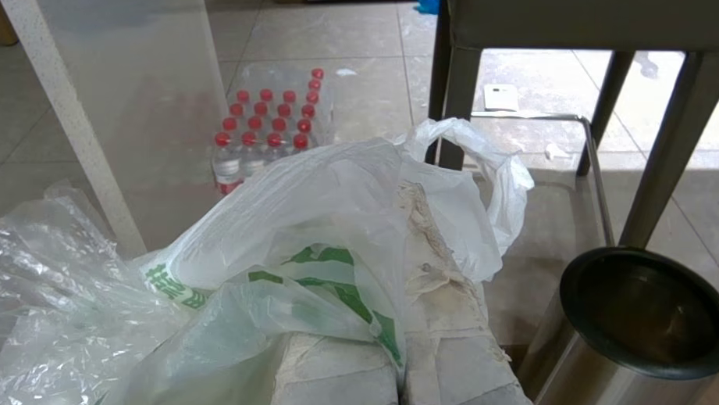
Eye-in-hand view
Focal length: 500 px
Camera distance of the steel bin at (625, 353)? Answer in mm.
Close to 622 millimetres.

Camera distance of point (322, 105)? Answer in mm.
Close to 1346 millimetres.

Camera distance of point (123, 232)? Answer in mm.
Close to 777 millimetres.

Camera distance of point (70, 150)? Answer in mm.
Close to 1474 millimetres.

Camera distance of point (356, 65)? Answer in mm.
Close to 1861 millimetres.

